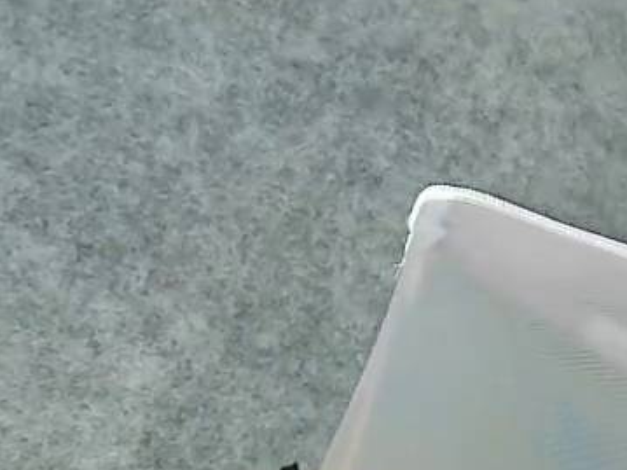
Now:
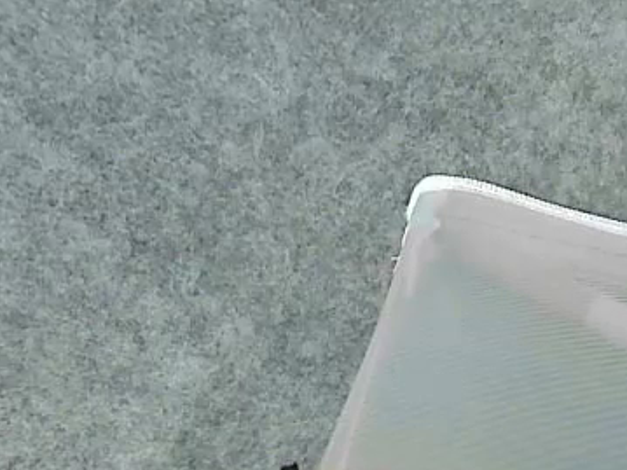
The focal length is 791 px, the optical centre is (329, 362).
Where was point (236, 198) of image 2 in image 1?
[177, 193]
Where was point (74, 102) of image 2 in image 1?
[2, 110]
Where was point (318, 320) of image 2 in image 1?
[272, 310]
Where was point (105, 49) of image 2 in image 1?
[29, 54]
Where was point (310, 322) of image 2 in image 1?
[264, 312]
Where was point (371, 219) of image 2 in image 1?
[315, 203]
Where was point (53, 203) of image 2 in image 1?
out of view
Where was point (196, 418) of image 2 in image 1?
[158, 418]
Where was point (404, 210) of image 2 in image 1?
[347, 192]
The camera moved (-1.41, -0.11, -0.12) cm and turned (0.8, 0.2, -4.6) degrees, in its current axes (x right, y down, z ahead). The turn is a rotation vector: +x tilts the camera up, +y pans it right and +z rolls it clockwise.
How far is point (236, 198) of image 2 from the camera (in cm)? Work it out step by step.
Match in image 1: (177, 193)
Lens distortion: small
Corrected for the turn = (177, 193) rotated by (-0.8, -0.2, 4.6) degrees = (188, 193)
Disparity in x = 188 − 236 = -48 px
Pixels from centre = 188 − 329 = -141 px
Depth = (focal length × move right − pixels from centre × move ahead) ÷ disparity = (791 × (-1.41) − (-141) × (-0.12)) ÷ (-48) = (-1115.31 − 16.92) ÷ (-48) = -1132.23 ÷ (-48) = 23.6 cm
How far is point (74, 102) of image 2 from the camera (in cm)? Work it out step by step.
Match in image 1: (2, 110)
Lens distortion: small
Corrected for the turn = (2, 110) rotated by (-0.8, -0.2, 4.6) degrees = (21, 96)
Disparity in x = 21 − 74 = -53 px
Pixels from centre = 21 − 329 = -308 px
Depth = (focal length × move right − pixels from centre × move ahead) ÷ disparity = (791 × (-1.41) − (-308) × (-0.12)) ÷ (-53) = (-1115.31 − 36.96) ÷ (-53) = -1152.27 ÷ (-53) = 21.7 cm
